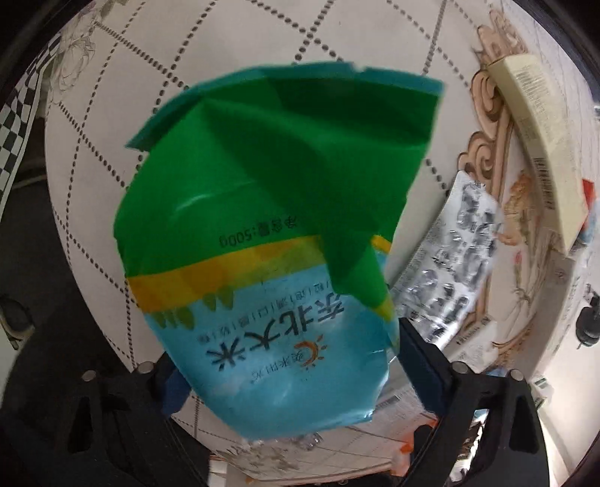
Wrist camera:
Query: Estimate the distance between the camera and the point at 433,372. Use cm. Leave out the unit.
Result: 6.7
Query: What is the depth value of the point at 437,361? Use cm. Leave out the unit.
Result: 7.2
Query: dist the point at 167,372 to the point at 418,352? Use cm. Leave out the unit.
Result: 9.6
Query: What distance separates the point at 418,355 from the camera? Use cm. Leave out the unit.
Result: 7.9
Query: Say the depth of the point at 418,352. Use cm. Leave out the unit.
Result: 8.0
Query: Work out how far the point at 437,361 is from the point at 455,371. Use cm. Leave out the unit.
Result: 0.9
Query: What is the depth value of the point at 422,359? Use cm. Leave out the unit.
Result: 7.6
